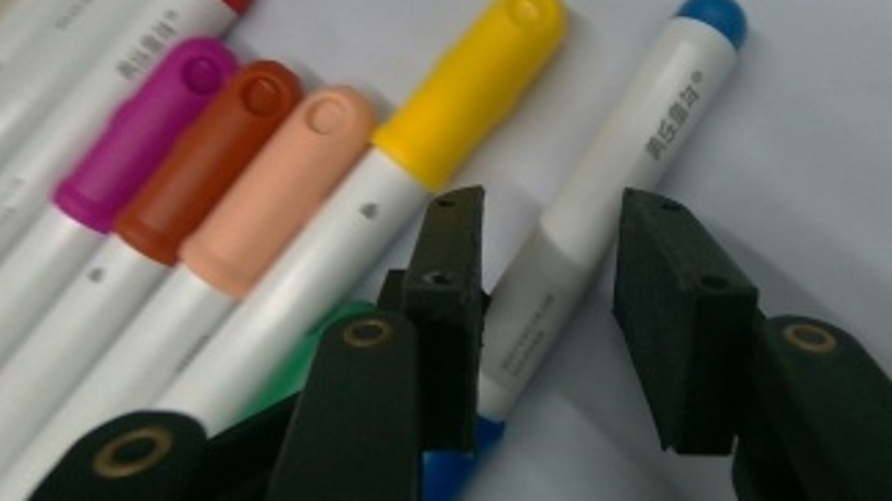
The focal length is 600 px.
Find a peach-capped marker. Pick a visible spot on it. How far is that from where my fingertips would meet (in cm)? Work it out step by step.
Where the fingertips would meet: at (539, 239), depth ≈ 11.2 cm
Peach-capped marker: at (315, 147), depth ≈ 11.6 cm
Forward = object depth - fingertip depth = 11.6 - 11.2 = 0.4 cm
Right of the fingertips ≈ -4.3 cm
Down from the fingertips ≈ -1.8 cm
Total distance = sqrt(forward^2 + right^2 + down^2) = sqrt(0.4^2 + (-4.3)^2 + (-1.8)^2) = 4.7 cm
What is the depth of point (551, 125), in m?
0.123
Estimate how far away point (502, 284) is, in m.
0.110
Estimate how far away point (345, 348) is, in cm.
6.7
